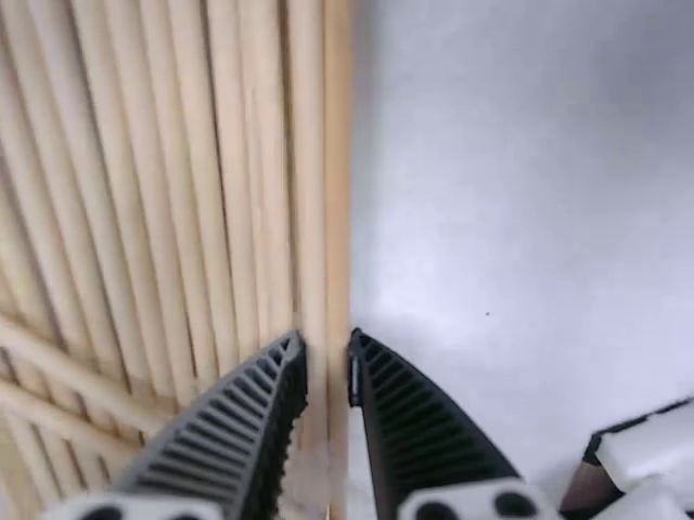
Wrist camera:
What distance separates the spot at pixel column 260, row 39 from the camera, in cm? 9.5 centimeters.
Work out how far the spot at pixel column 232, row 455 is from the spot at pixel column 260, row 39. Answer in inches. 3.1 inches.
